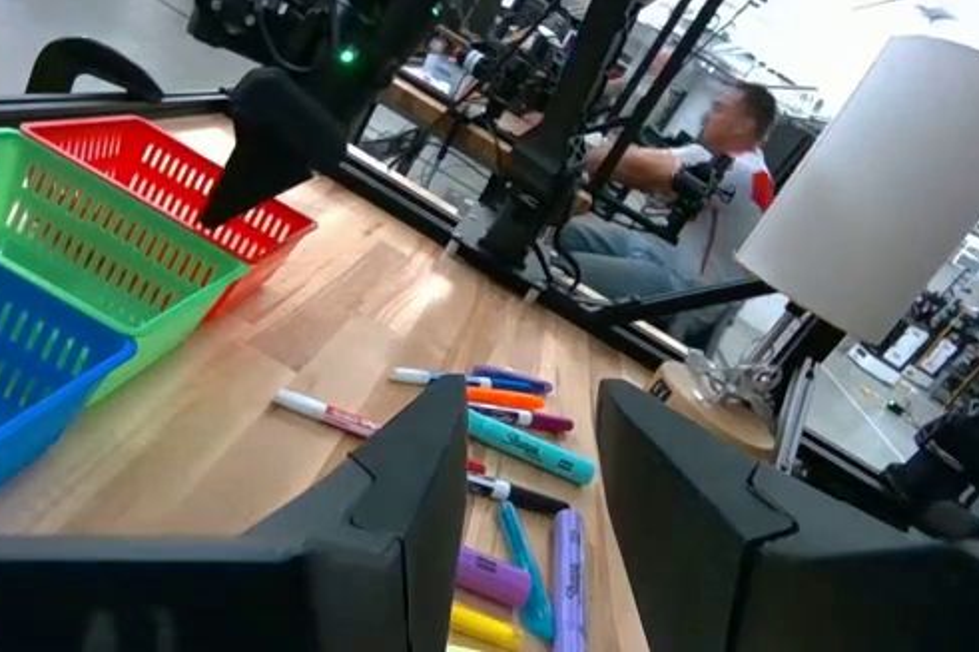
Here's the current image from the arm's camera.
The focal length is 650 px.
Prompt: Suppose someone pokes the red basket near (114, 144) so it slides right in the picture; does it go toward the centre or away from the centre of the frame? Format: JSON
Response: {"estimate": "toward the centre"}

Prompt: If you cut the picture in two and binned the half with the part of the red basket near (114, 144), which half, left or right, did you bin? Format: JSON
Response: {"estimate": "left"}

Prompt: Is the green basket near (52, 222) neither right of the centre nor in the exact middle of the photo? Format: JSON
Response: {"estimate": "yes"}

